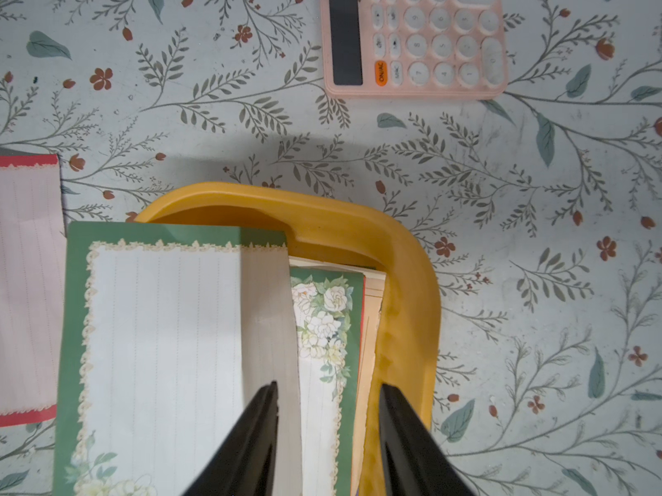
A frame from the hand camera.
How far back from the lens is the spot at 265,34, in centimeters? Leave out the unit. 21.3
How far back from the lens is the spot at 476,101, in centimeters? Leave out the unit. 21.9
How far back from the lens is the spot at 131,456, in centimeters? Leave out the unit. 13.2
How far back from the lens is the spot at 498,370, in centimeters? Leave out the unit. 21.2
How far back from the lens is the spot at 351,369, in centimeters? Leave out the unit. 18.3
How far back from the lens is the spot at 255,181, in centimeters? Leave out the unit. 20.9
